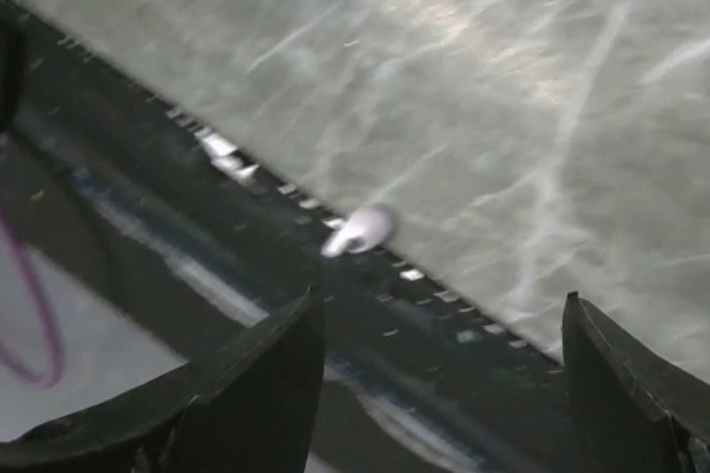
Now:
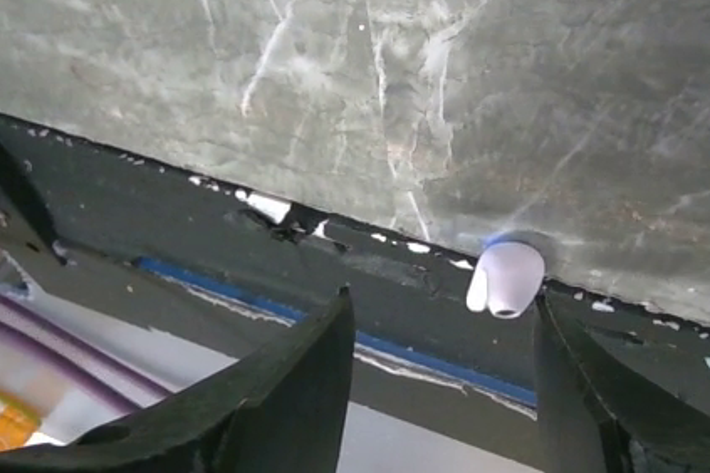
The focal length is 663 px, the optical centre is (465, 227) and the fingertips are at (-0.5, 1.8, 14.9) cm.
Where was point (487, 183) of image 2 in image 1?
[377, 163]
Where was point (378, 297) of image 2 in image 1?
[257, 240]
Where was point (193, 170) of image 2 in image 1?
[175, 106]
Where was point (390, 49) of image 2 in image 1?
[362, 60]
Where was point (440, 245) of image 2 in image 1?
[324, 205]
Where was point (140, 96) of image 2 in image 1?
[177, 41]
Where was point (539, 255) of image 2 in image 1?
[387, 224]
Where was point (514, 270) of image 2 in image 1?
[367, 235]
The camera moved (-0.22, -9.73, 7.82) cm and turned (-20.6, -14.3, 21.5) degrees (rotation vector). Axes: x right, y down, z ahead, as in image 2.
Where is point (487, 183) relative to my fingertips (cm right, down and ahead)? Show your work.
Same point in image 1: (377, 163)
Lens distortion: small
With the camera's turn undone = (377, 163) rotated by (20.6, 14.3, -21.5) degrees = (474, -82)
Disparity in y = -82 - 183 = -265 px
Pixels from centre = -82 - 227 = -309 px
Depth = (focal length × move down - pixels from centre × move ahead) / disparity = (663 × (-9.73) - (-309) × 7.82) / (-265) = (-6450.99 - (-2416.38)) / (-265) = -4034.61 / (-265) = 15.2 cm
Right of the camera = (x - centre x) × depth / focal length = (487 - 465) × 15.2 / 663 = 0.5 cm
Down from the camera = (y - centre y) × depth / focal length = (183 - 227) × 15.2 / 663 = -1.0 cm
Offset = (right, down, depth) - fingertips = (0.5, -1.0, 15.2) - (-0.5, 1.8, 14.9) = (1.0, -2.8, 0.3) cm
Would closing now pinch that exact spot? no
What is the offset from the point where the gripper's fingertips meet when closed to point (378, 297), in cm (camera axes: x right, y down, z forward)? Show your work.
Same point in image 1: (257, 240)
Lens distortion: small
With the camera's turn undone = (257, 240) rotated by (20.6, 14.3, -21.5) degrees = (396, 49)
Disparity in y = 49 - 297 = -248 px
Pixels from centre = 49 - 227 = -178 px
Depth = (focal length × move down - pixels from centre × move ahead) / disparity = (663 × (-9.73) - (-178) × 7.82) / (-248) = (-6450.99 - (-1391.96)) / (-248) = -5059.03 / (-248) = 20.4 cm
Right of the camera = (x - centre x) × depth / focal length = (378 - 465) × 20.4 / 663 = -2.7 cm
Down from the camera = (y - centre y) × depth / focal length = (297 - 227) × 20.4 / 663 = 2.2 cm
Offset = (right, down, depth) - fingertips = (-2.7, 2.2, 20.4) - (-0.5, 1.8, 14.9) = (-2.2, 0.4, 5.5) cm
Would closing now pinch that exact spot? no
